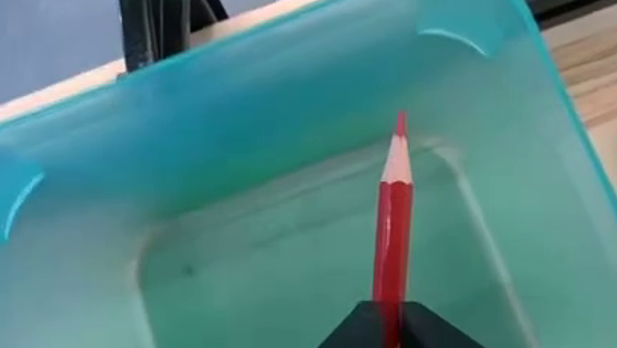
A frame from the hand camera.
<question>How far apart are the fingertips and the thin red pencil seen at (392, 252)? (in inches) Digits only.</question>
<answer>0.8</answer>
